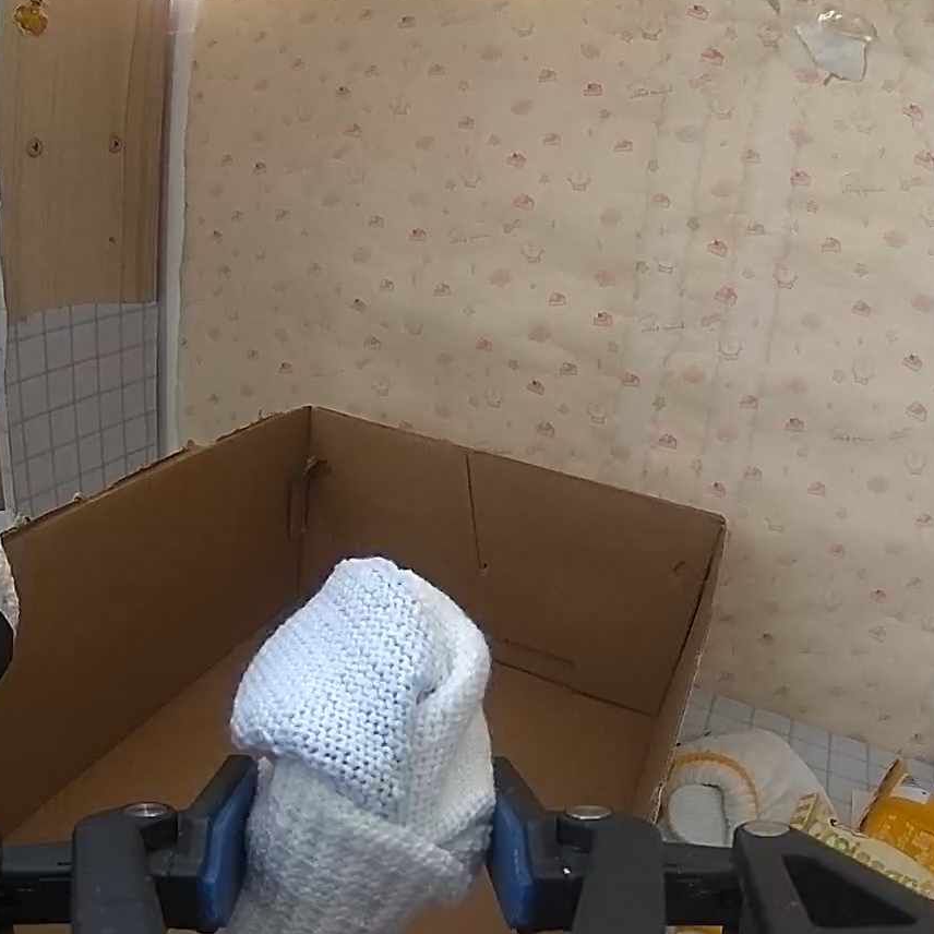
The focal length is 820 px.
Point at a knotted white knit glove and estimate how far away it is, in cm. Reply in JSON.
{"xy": [361, 719], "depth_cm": 11.0}
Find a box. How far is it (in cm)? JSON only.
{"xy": [155, 586], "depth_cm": 36.1}
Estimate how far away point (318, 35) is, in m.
0.39
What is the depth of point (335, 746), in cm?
10.9
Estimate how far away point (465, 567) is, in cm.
42.6
